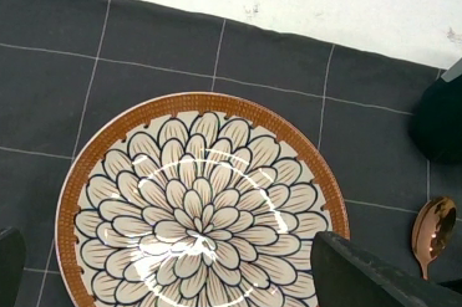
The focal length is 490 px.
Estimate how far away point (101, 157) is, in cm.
35.0
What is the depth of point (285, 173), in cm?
37.1
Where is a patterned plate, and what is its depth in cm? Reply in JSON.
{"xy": [197, 200], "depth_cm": 36.8}
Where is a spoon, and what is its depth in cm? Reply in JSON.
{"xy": [435, 220], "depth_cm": 37.5}
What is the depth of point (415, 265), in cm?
38.0
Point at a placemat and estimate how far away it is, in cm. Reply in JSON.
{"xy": [54, 59], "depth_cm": 39.3}
